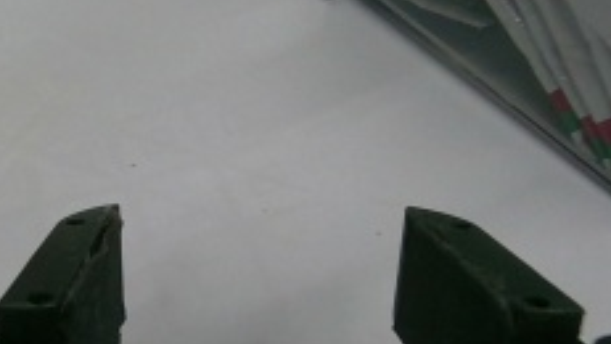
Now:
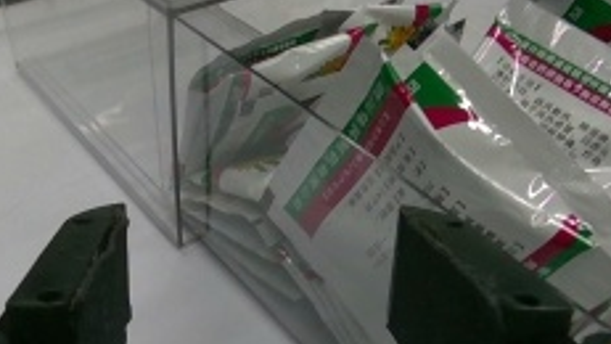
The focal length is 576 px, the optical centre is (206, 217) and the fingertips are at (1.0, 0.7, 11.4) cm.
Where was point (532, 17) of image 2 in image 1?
out of view
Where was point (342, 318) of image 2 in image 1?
[551, 30]
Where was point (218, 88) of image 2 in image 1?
out of view
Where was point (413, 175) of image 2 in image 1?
out of view
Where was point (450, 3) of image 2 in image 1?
out of view
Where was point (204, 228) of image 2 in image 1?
out of view
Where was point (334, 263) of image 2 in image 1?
out of view
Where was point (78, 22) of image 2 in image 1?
out of view
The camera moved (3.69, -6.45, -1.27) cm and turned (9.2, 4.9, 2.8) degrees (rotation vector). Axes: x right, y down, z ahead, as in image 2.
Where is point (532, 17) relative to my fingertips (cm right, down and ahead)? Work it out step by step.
Same point in image 1: out of view, so can't triangulate
Estimated depth ≈ 17.0 cm
Right of the camera = (x - centre x) × depth / focal length = (532 - 206) × 17.0 / 576 = 9.6 cm
Down from the camera = (y - centre y) × depth / focal length = (17 - 217) × 17.0 / 576 = -5.9 cm
Offset = (right, down, depth) - fingertips = (9.6, -5.9, 17.0) - (1.0, 0.7, 11.4) = (8.6, -6.6, 5.6) cm
If I closed now, would that point be between the fingertips? no
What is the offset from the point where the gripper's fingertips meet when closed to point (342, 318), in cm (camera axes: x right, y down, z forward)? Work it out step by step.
Same point in image 1: (551, 30)
Lens distortion: small
Corrected for the turn = (551, 30) rotated by (-9.2, -4.9, -2.8) degrees = (469, 120)
Parallax in y = 120 - 318 = -198 px
Pixels from centre = 120 - 217 = -97 px
Depth = (focal length × move down - pixels from centre × move ahead) / parallax = (576 × (-6.45) - (-97) × (-1.27)) / (-198) = (-3715.2 - 123.19) / (-198) = -3838.39 / (-198) = 19.4 cm
Right of the camera = (x - centre x) × depth / focal length = (342 - 206) × 19.4 / 576 = 4.6 cm
Down from the camera = (y - centre y) × depth / focal length = (318 - 217) × 19.4 / 576 = 3.4 cm
Offset = (right, down, depth) - fingertips = (4.6, 3.4, 19.4) - (1.0, 0.7, 11.4) = (3.6, 2.7, 8.0) cm
If I closed now, would that point be between the fingertips? no
